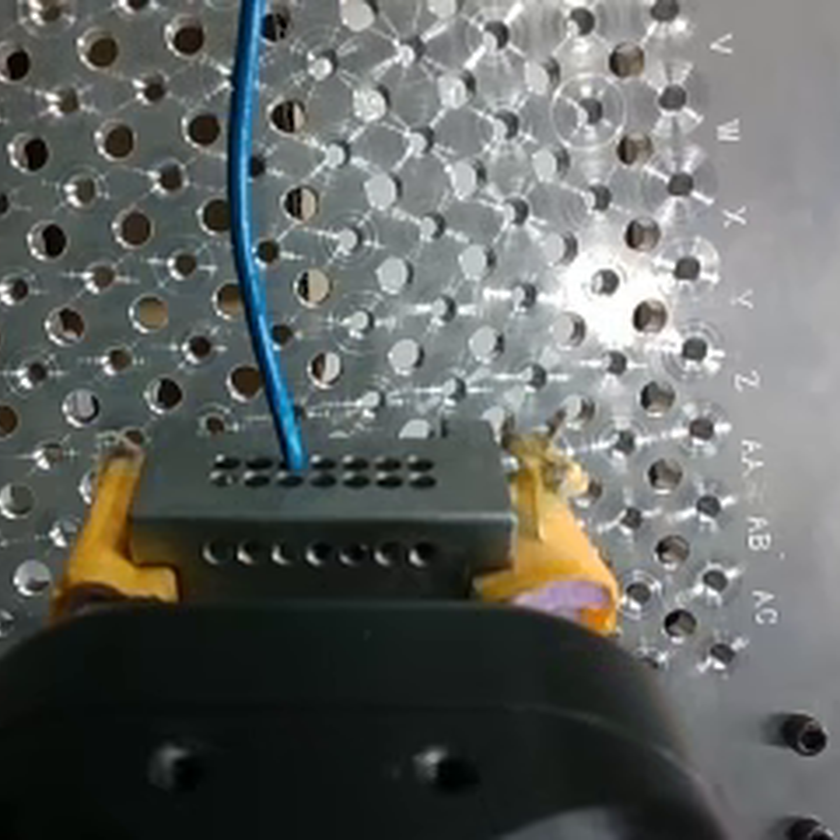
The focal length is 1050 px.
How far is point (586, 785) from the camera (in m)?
0.074
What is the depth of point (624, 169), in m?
0.262
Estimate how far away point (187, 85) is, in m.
0.252
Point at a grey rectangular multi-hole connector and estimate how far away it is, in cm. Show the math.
Position in the image: (376, 526)
Opposite edges: (135, 525), (509, 508)
Apparent span = √((509 − 135)² + (525 − 508)²) = 374 px
True span ≈ 4.3 cm
Depth = focal length × true span ÷ apparent span = 1050 × 4.3 ÷ 374 = 12.1 cm
